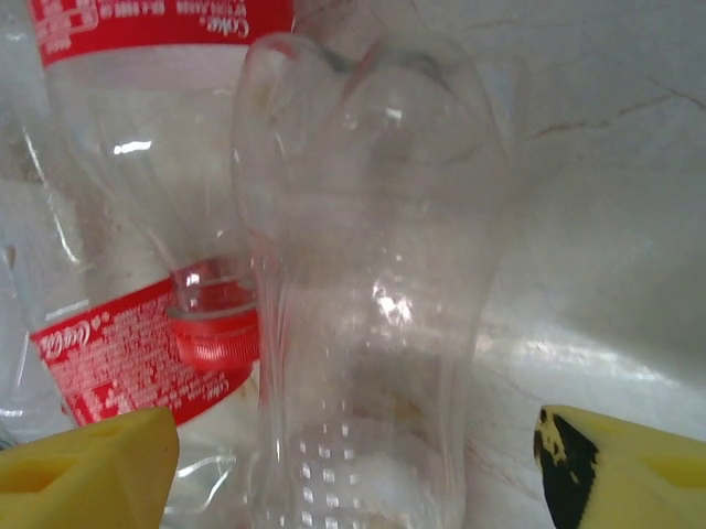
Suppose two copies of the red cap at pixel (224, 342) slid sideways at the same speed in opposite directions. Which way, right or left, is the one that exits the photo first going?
Left.
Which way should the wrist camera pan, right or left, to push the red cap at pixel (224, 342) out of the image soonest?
Right.
